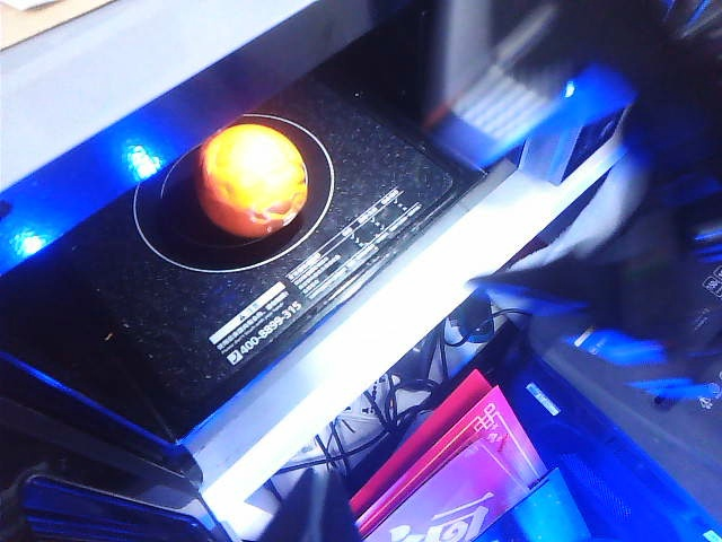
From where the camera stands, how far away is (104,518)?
19.3 centimetres

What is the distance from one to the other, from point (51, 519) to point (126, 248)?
10.29 inches

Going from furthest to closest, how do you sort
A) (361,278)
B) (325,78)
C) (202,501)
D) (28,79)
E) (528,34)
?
(325,78)
(361,278)
(202,501)
(28,79)
(528,34)

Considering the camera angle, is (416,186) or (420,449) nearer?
(416,186)

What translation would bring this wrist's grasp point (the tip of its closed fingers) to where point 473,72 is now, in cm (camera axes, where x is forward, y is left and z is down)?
(3.9, -3.6, -9.0)

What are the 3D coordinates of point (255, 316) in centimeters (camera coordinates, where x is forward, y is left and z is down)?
(35.4, 8.0, 3.1)

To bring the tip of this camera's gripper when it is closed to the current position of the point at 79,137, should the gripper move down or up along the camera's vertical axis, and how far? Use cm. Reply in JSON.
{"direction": "up", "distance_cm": 7.6}

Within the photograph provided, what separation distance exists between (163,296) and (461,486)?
41.2 cm

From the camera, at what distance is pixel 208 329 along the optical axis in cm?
35.0

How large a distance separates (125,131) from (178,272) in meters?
0.233

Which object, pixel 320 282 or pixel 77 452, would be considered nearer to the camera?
pixel 77 452

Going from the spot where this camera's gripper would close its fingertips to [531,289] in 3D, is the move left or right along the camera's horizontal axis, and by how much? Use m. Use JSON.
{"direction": "right", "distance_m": 0.070}

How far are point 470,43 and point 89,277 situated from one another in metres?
0.344

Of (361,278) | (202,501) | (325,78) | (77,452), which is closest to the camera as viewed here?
(77,452)

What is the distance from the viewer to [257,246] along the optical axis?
1.255 feet

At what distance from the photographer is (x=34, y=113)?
148 millimetres

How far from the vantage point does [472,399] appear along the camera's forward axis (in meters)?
0.561

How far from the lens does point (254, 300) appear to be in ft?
1.181

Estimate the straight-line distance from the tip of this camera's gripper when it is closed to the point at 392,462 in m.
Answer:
0.500

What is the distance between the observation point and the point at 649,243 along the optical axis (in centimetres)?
17.3

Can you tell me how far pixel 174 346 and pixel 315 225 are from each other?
13.2 cm

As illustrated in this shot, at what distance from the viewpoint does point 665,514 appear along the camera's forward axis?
58.2 centimetres

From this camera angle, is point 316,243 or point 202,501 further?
point 316,243

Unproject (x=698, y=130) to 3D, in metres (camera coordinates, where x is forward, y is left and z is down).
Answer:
(0.151, -0.097, -0.042)

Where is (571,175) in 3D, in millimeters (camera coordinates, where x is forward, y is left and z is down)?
(466, -182, -88)

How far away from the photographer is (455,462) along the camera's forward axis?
556mm

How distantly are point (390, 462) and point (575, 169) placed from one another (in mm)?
357
